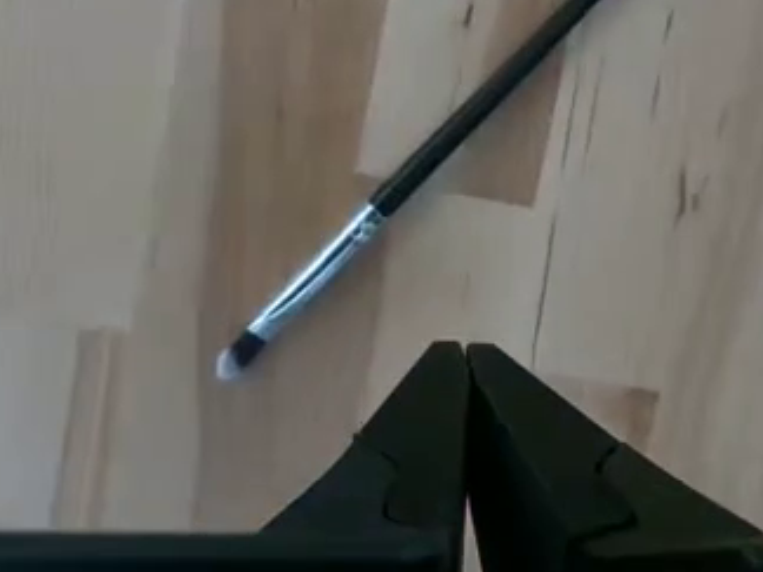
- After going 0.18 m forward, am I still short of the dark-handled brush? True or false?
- False.
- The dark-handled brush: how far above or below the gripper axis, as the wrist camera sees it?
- 0.024 m up.
